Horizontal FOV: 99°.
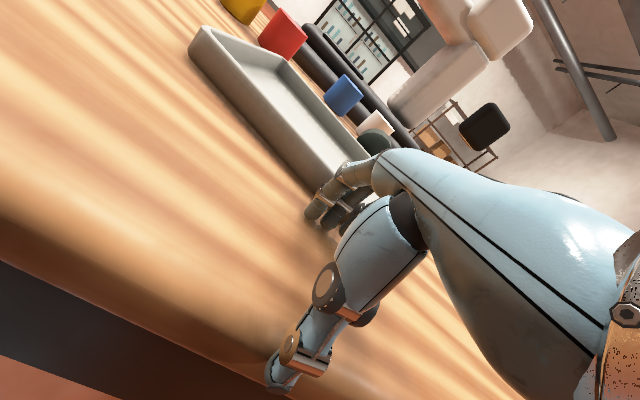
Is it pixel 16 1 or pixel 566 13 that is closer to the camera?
pixel 16 1

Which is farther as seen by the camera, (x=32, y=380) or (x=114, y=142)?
(x=32, y=380)

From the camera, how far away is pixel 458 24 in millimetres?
813

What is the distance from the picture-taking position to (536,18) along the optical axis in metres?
8.536

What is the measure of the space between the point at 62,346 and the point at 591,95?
36.671ft

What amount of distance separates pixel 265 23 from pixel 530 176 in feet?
38.799

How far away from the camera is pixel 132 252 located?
0.123 meters

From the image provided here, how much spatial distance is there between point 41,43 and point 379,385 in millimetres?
291

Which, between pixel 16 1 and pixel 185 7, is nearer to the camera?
pixel 16 1

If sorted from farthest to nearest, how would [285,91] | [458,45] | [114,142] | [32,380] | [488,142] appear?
[488,142]
[458,45]
[32,380]
[285,91]
[114,142]

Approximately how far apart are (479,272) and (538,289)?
1.1 centimetres

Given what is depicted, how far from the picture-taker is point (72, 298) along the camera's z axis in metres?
0.158

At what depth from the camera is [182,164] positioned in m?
0.177

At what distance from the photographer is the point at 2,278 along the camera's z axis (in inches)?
5.95

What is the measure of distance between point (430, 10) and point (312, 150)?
0.841 m

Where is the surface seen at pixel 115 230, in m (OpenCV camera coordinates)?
(-0.091, 0.014, 0.123)

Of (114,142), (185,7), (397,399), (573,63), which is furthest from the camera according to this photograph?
(573,63)

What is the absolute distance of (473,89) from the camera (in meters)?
9.740

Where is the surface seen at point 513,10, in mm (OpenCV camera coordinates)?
(541, -530, 774)

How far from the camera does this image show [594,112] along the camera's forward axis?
7.966m

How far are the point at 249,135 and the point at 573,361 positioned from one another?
0.875 ft

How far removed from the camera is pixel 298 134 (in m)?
0.273

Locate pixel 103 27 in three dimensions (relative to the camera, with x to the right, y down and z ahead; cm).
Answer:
(-16.2, -12.9, 20.7)
